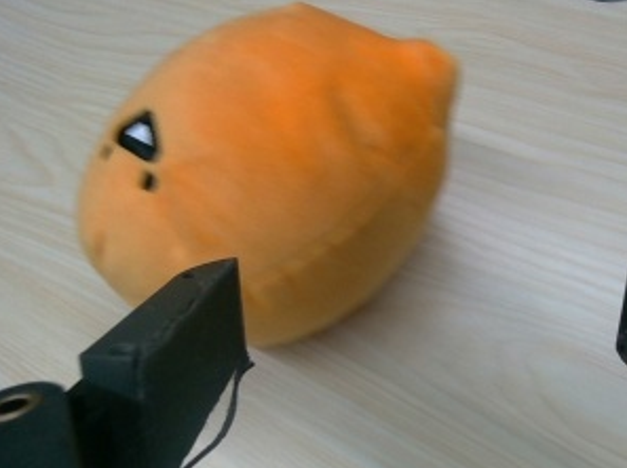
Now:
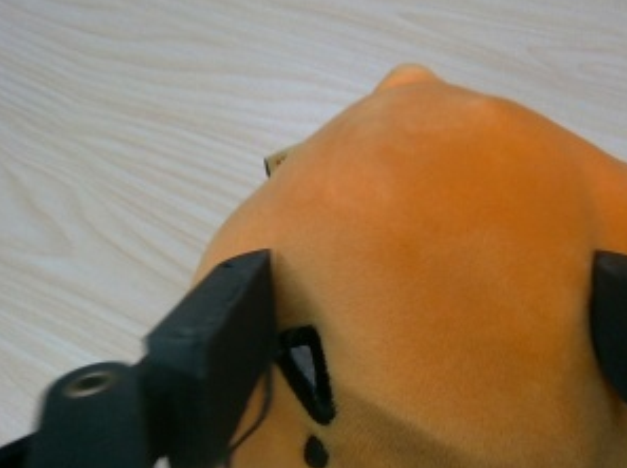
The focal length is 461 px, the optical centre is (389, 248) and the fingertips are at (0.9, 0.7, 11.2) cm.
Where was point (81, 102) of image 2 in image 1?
[72, 80]
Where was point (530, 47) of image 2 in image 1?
[419, 29]
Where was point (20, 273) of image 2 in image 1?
[10, 198]
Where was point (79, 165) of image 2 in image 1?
[65, 123]
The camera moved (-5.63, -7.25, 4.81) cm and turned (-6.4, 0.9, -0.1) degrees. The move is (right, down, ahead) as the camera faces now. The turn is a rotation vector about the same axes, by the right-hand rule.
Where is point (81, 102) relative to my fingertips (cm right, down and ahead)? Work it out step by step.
In image 1: (72, 80)
Lens distortion: small
With the camera's turn undone = (72, 80) rotated by (6.4, -0.9, 0.1) degrees = (45, 16)
Parallax in y = 16 − 102 = -86 px
Pixels from centre = 16 − 248 = -232 px
Depth = (focal length × move down − pixels from centre × move ahead) / parallax = (461 × (-7.25) − (-232) × 4.81) / (-86) = (-3342.25 − (-1115.92)) / (-86) = -2226.33 / (-86) = 25.9 cm
Right of the camera ≈ -17.6 cm
Down from the camera ≈ -8.3 cm
From the fingertips = (right, down, depth) − fingertips = (-17.6, -8.3, 25.9) − (0.9, 0.7, 11.2) = (-18.5, -9.0, 14.7) cm
Between the fingers? no
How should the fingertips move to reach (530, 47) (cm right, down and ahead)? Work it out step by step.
In image 1: (419, 29)
Lens distortion: small
With the camera's turn undone = (419, 29) rotated by (6.4, -0.9, 0.1) degrees = (414, -38)
Parallax in x = 414 − 530 = -116 px
Pixels from centre = 414 − 389 = 25 px
Depth = (focal length × move right − pixels from centre × move ahead) / parallax = (461 × (-5.63) − 25 × 4.81) / (-116) = (-2595.43 − 120.25) / (-116) = -2715.68 / (-116) = 23.4 cm
Right of the camera = (x − centre x) × depth / focal length = (530 − 389) × 23.4 / 461 = 7.2 cm
Down from the camera = (y − centre y) × depth / focal length = (47 − 248) × 23.4 / 461 = -10.2 cm
From the fingertips = (right, down, depth) − fingertips = (7.2, -10.2, 23.4) − (0.9, 0.7, 11.2) = (6.3, -10.9, 12.2) cm
Between the fingers? no
